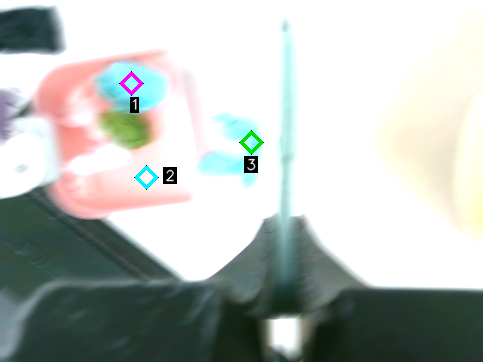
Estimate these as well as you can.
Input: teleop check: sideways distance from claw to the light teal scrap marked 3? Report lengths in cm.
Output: Left 4.3 centimeters.
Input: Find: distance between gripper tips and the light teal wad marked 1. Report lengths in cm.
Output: 22.4 centimeters.
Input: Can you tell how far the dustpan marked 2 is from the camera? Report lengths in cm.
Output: 32.8 centimeters.
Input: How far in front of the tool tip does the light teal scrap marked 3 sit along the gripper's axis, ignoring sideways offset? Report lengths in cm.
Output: 19.6 centimeters.
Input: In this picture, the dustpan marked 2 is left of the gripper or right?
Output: Left.
